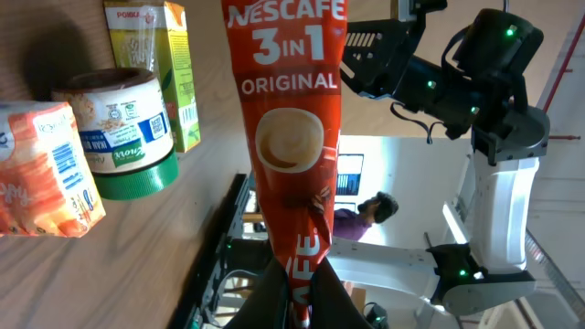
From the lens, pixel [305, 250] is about 0.079 metres away.
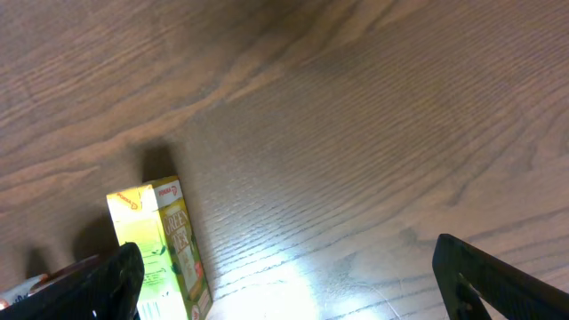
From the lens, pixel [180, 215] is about 0.259 metres away.
